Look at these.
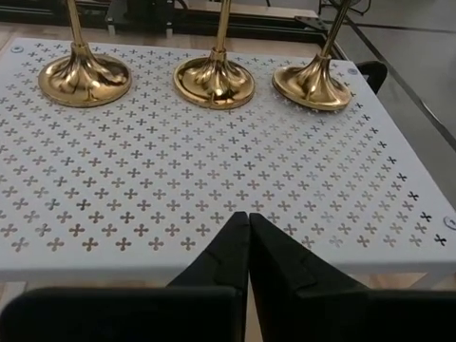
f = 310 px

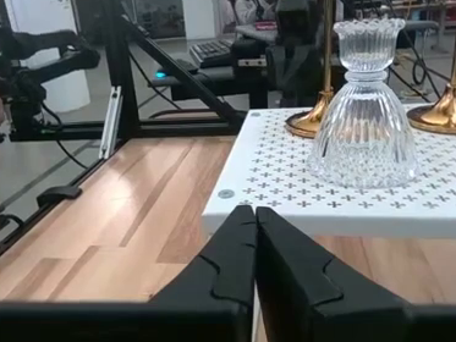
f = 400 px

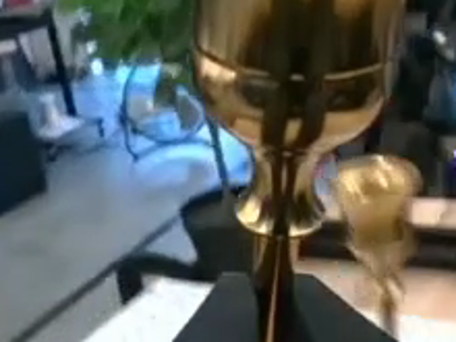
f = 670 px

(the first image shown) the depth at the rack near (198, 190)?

~181 mm

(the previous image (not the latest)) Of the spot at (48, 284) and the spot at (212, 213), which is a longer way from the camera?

The spot at (48, 284)

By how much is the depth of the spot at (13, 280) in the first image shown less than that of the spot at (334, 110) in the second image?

108 mm

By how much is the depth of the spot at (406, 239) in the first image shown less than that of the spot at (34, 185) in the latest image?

3864 mm

